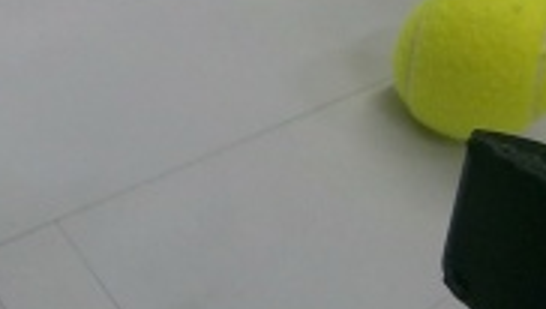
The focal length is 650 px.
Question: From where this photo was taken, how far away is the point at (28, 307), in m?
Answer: 0.18 m

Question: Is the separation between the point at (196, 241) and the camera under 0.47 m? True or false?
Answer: true

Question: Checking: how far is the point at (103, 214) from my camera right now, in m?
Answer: 0.21 m

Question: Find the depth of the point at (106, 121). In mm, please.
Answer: 245 mm

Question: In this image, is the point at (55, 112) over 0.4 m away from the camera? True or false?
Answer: false

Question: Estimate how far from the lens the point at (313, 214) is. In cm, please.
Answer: 24 cm

